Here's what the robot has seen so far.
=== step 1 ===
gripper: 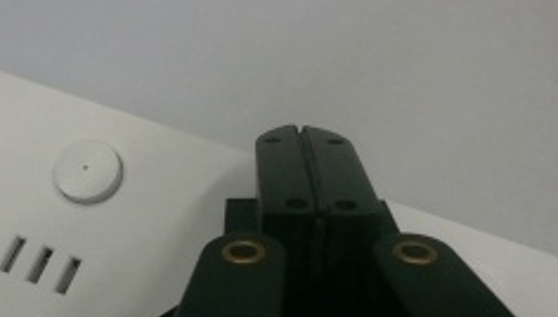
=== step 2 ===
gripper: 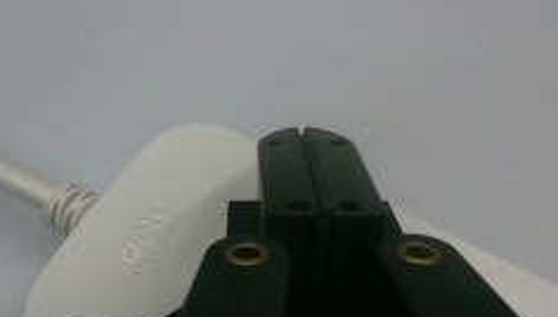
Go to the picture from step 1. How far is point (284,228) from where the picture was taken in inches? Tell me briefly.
3.2in.
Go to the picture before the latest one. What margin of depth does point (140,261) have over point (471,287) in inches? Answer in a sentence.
Point (140,261) sits 1.4in further back.
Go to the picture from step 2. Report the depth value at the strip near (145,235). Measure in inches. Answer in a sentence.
That's 4.4in.
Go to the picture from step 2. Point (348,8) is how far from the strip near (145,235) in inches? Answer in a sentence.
The distance is about 4.9in.
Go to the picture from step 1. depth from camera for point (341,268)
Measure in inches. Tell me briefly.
Somewhere near 3.3in.
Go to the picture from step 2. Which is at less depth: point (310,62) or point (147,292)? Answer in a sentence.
It looks like point (147,292) is nearer.
